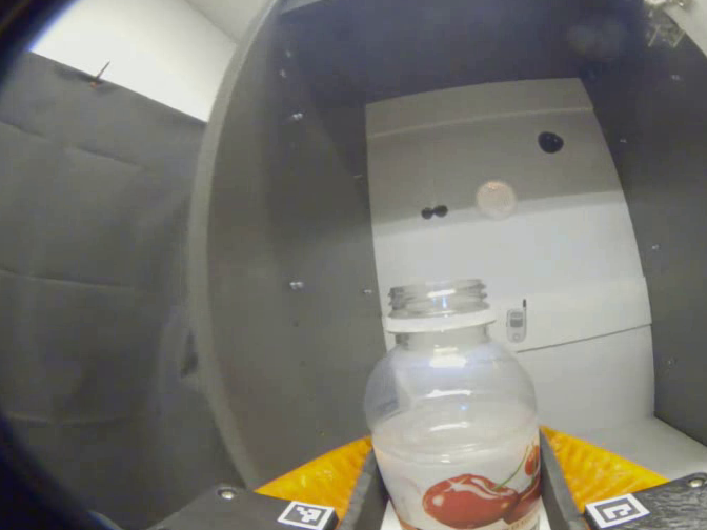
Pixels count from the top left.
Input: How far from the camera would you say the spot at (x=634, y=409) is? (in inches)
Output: I'd say 11.7 inches.
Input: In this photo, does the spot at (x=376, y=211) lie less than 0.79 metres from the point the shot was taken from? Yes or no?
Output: Yes
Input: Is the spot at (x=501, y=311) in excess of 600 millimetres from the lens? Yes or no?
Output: No
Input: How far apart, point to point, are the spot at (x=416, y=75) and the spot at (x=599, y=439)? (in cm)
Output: 64.2 centimetres or so.
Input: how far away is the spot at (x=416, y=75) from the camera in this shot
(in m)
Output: Looks like 0.419 metres.
